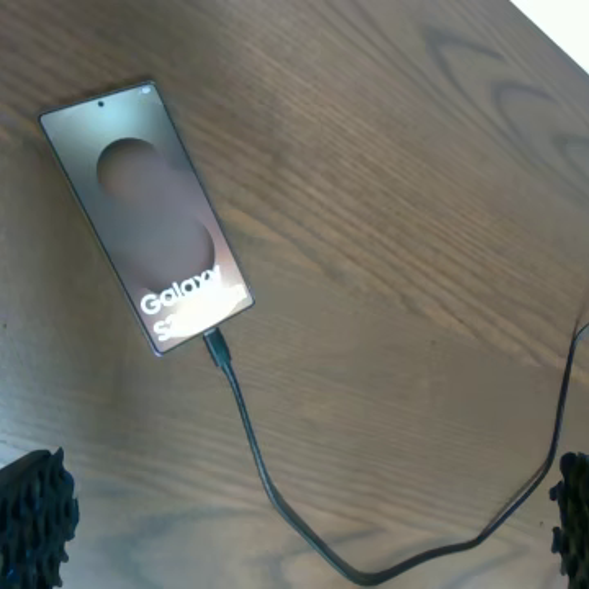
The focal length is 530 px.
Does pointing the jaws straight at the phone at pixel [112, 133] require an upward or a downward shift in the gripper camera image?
The gripper should go up.
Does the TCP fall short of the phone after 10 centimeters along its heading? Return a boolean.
true
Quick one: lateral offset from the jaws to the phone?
Maybe 13.3 centimeters to the left.
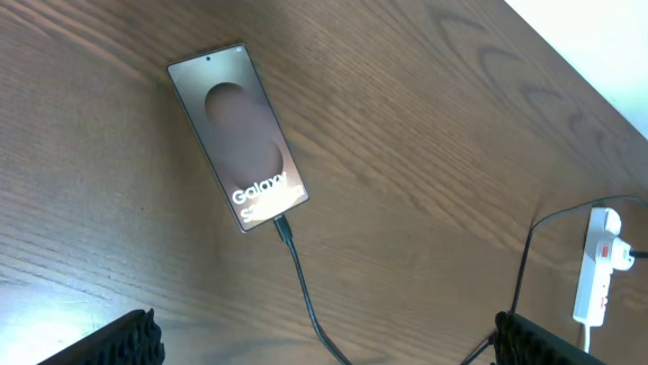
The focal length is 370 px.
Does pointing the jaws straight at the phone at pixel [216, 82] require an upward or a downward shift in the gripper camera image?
The gripper should go up.
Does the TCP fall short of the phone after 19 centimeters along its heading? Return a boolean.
true
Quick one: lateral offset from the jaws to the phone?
Maybe 10.7 centimeters to the left.
